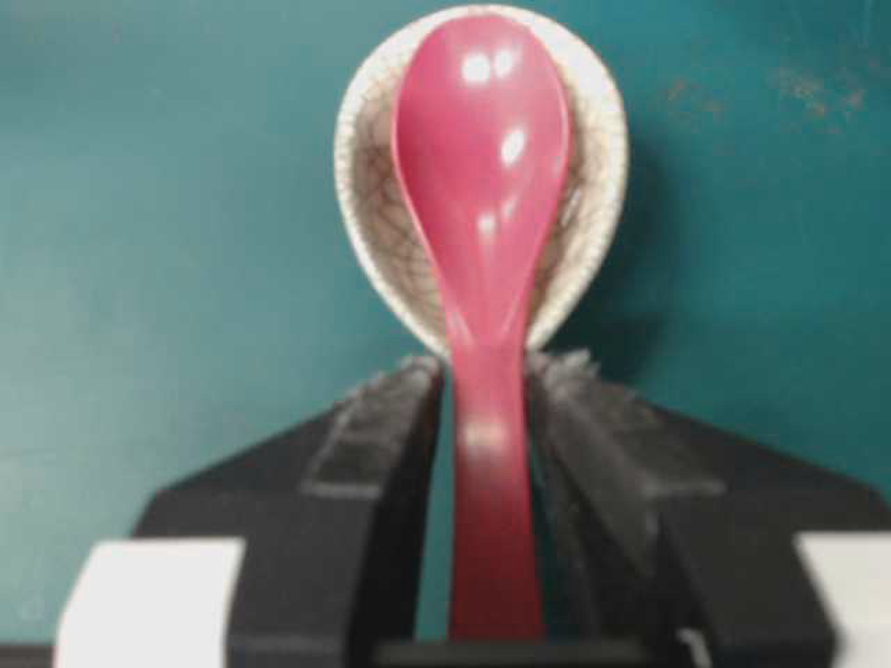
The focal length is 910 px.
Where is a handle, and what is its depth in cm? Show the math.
Location: (496, 594)
Endpoints: (455, 488), (528, 488)
Span in pixels = 528 - 455 = 73 px
Physical span ≈ 1.3 cm
Distance from the camera = focal length × physical span / span in pixels = 910 × 1.3 / 73 = 16.2 cm
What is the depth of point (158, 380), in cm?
20.4
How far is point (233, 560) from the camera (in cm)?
8.1
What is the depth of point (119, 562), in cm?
8.0
